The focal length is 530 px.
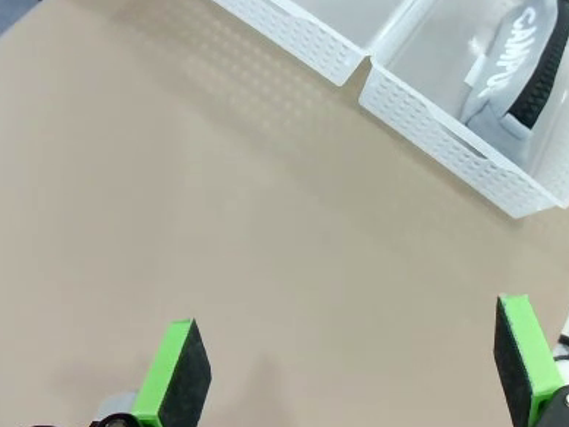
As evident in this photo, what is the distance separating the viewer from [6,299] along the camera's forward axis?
0.38 metres

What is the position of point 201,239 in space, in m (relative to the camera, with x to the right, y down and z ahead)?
(-0.067, 0.021, 0.423)

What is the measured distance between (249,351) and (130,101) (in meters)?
0.23

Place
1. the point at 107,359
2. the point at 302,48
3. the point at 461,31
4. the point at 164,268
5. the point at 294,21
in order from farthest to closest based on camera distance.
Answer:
the point at 461,31
the point at 302,48
the point at 294,21
the point at 164,268
the point at 107,359

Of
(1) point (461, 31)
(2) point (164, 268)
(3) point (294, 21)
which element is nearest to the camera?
(2) point (164, 268)

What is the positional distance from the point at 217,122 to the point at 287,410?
0.25 meters

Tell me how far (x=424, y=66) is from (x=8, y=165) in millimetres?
409

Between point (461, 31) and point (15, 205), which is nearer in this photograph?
point (15, 205)

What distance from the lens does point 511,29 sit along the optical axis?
1.744 feet

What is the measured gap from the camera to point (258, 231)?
1.425 ft

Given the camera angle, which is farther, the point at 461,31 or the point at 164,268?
the point at 461,31

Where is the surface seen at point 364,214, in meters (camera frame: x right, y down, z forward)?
(0.070, 0.001, 0.457)

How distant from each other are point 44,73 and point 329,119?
0.27 m

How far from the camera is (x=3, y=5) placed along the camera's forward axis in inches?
57.17

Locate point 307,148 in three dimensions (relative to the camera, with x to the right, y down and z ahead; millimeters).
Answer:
(21, -57, 465)

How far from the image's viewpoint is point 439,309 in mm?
444

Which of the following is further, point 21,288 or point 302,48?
point 302,48

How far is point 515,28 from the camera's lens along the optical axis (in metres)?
0.52

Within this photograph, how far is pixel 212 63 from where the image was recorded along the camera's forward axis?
47.3 cm

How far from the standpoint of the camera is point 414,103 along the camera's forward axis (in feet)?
1.40

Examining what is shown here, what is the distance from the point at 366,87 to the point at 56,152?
275 mm

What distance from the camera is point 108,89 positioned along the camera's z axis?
17.56 inches

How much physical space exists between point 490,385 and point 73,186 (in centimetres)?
39.6
